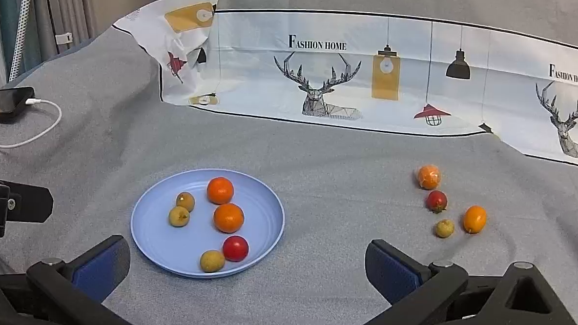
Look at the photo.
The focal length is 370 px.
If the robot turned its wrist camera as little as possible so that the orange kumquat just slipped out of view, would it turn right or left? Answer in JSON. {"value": "left"}
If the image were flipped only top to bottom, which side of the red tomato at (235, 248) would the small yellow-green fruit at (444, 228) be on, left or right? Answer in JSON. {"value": "right"}
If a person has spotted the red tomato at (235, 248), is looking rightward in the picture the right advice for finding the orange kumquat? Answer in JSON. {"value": "yes"}
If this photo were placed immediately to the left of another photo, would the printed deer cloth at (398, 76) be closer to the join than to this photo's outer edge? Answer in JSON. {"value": "yes"}
